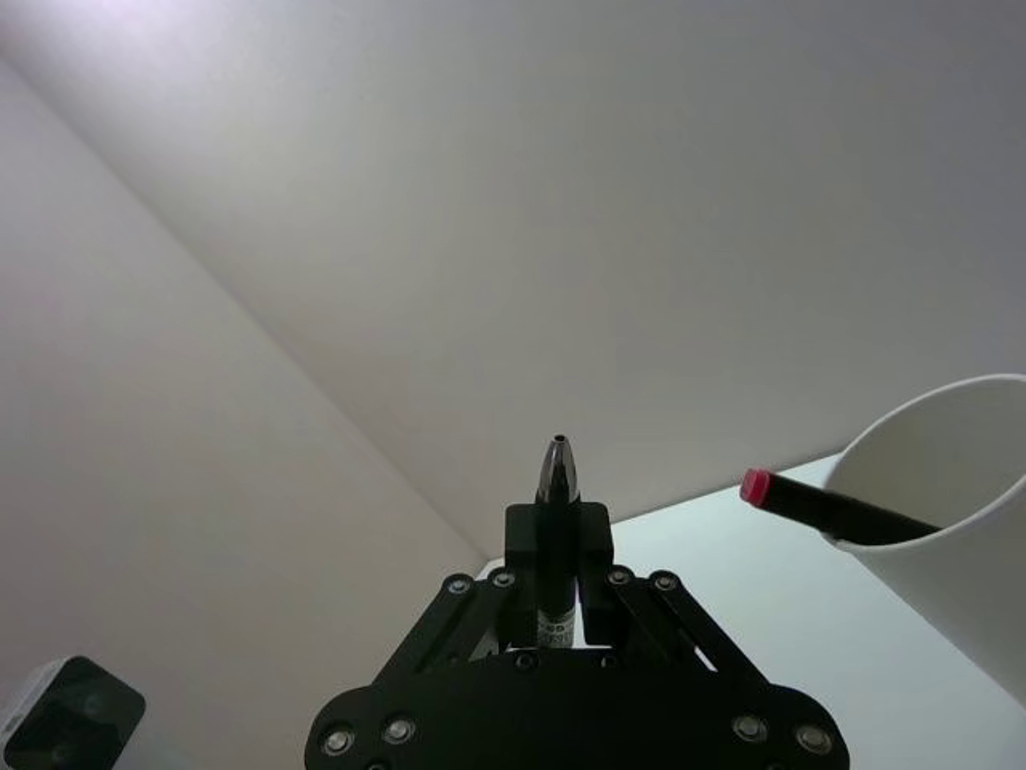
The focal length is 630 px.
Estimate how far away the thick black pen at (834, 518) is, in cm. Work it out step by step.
Real size ≈ 1.4 cm
Endpoints: (830, 534), (842, 496)
Apparent size = √((842 - 830)² + (534 - 496)²) = 40 px
Depth = focal length × real size / apparent size = 630 × 1.4 / 40 = 22.1 cm
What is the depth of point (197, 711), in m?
0.746
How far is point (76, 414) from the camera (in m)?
0.789
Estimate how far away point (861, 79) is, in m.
0.344
